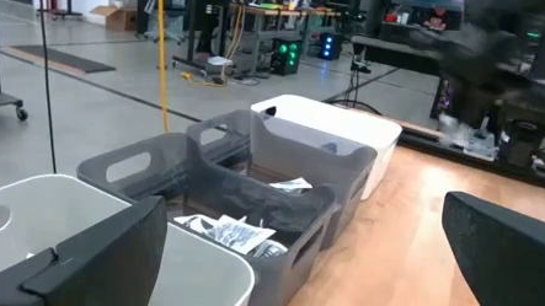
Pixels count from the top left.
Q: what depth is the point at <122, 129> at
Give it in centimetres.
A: The point at <122, 129> appears at a camera distance of 224 cm.
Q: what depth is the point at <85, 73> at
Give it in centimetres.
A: The point at <85, 73> appears at a camera distance of 310 cm.
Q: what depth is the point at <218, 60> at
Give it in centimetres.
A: The point at <218, 60> appears at a camera distance of 338 cm.
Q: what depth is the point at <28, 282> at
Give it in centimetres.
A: The point at <28, 282> appears at a camera distance of 6 cm.
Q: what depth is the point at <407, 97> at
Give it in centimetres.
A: The point at <407, 97> appears at a camera distance of 385 cm.
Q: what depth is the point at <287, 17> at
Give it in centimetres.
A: The point at <287, 17> appears at a camera distance of 393 cm.
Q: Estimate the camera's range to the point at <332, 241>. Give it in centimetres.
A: Judging by eye, the point at <332, 241> is 41 cm from the camera.
